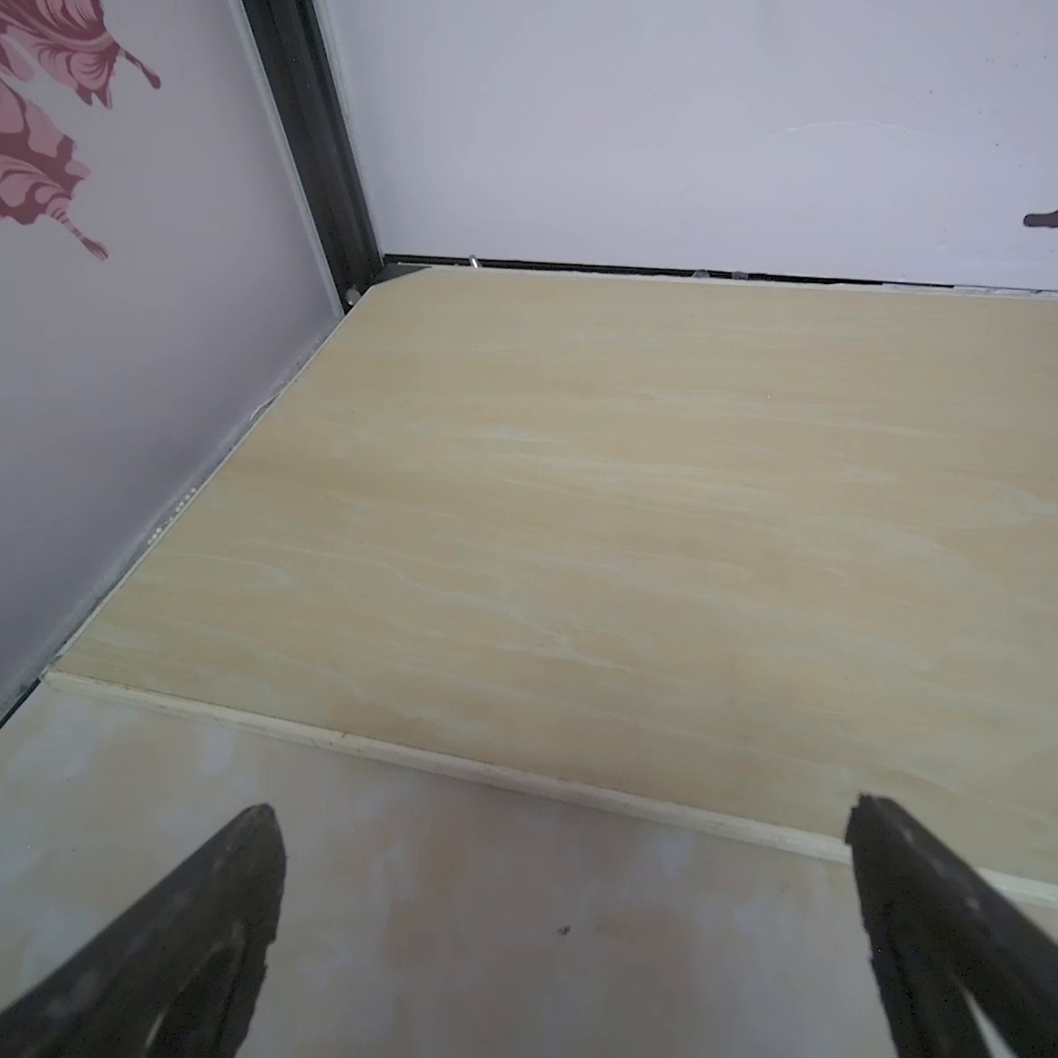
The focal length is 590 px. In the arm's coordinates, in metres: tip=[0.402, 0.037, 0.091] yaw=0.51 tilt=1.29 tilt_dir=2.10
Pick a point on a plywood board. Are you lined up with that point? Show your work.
Plywood board: pixel (713, 567)
Going straight down, the gripper lands at: (574, 963)
Offset right in the picture ≈ 0.056 m
Offset up in the picture ≈ 0.116 m
Picture right, in the arm's axes = (cos(yaw), sin(yaw)) = (cos(0.51), sin(0.51)) = (0.873, 0.488)
Picture up, in the arm's axes = (-sin(yaw), cos(yaw)) = (-0.488, 0.873)
Move = offset right * picture right + offset up * picture up = 0.056 * (0.873, 0.488) + 0.116 * (-0.488, 0.873) = (-0.008, 0.129) m
Target = tip + move = (0.402, 0.037) + (-0.008, 0.129) = (0.394, 0.166) m
Distance to move = sqrt((-0.008)^2 + 0.129^2) = 0.129 m
Lined up (within 0.02 m)? 0.129 >= 0.02, so no
